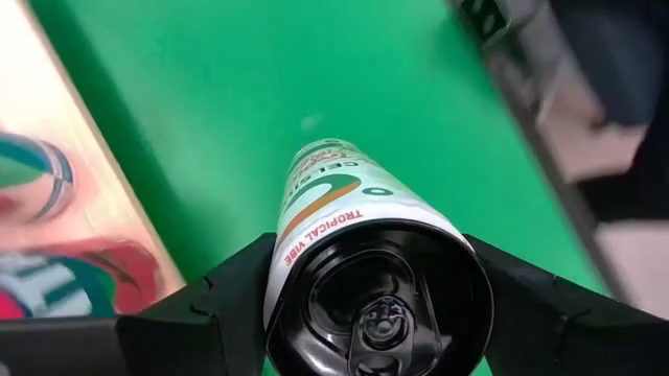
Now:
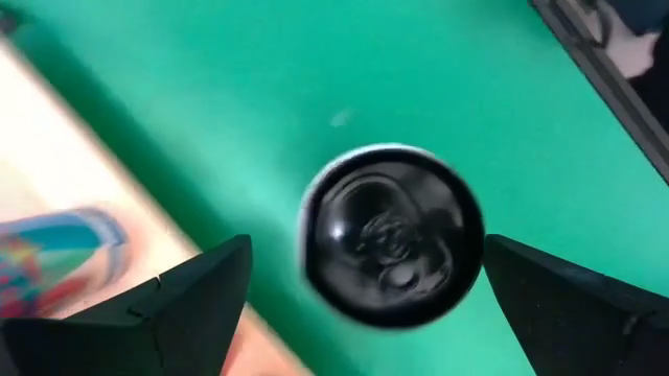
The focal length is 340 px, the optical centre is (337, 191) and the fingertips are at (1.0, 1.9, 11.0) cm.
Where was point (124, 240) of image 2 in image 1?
[70, 179]
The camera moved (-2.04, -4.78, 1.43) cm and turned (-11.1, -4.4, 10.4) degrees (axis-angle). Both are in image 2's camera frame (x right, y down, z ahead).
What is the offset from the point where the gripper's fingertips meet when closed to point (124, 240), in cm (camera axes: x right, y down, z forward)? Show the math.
Same point in image 1: (70, 179)
Lens distortion: small
Corrected for the turn = (70, 179) rotated by (11.1, 4.4, -10.4) degrees = (103, 159)
Disparity in y = 159 − 240 = -81 px
Pixels from centre = 159 − 191 = -32 px
Depth = (focal length × move down − pixels from centre × move ahead) ÷ disparity = (340 × (-4.78) − (-32) × 1.43) ÷ (-81) = (-1625.2 − (-45.76)) ÷ (-81) = -1579.44 ÷ (-81) = 19.5 cm
Right of the camera ≈ -12.4 cm
Down from the camera ≈ 2.9 cm
Offset = (right, down, depth) − fingertips = (-12.4, 2.9, 19.5) − (1.0, 1.9, 11.0) = (-13.4, 1.0, 8.5) cm
If I closed now, would that point be between the fingertips? no
